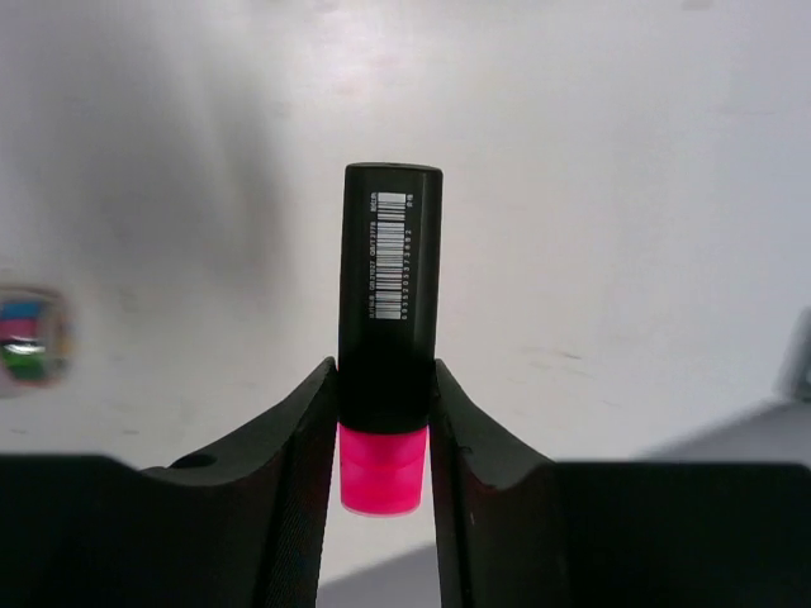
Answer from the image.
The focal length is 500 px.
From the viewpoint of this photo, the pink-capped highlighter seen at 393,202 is 12 cm away.
